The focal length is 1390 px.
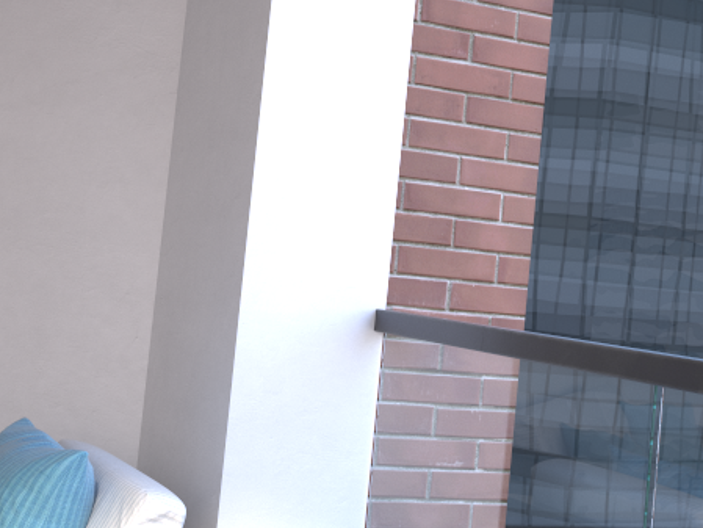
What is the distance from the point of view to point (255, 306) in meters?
3.00

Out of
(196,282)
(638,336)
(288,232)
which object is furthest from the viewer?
(638,336)

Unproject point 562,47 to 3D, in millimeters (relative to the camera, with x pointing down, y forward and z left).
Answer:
(-576, 3681, -563)

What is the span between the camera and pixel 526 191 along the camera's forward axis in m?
3.29

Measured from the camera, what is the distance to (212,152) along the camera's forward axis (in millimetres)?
3233

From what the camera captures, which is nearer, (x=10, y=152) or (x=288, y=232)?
(x=288, y=232)

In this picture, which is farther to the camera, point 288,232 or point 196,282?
point 196,282

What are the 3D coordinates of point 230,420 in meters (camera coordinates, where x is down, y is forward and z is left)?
(0.33, 2.99, 0.26)

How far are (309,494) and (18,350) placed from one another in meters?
1.00

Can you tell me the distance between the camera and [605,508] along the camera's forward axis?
2.36m

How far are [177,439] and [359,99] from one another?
898 millimetres

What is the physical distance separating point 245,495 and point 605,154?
1.42 metres

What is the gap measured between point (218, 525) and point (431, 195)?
0.87 meters

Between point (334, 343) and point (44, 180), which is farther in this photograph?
point (44, 180)

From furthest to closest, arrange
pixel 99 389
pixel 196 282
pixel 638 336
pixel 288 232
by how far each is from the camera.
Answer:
pixel 638 336 > pixel 99 389 > pixel 196 282 > pixel 288 232

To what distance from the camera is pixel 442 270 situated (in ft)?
10.5

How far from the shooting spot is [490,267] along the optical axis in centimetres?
325

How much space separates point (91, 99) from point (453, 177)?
1020 millimetres

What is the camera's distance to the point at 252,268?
299 cm

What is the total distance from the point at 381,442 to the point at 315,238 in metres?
0.47

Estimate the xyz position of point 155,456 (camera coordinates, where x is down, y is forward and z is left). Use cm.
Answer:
(46, 339, 47)

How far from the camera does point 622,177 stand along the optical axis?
3779 mm

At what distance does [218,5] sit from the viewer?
3.29 m
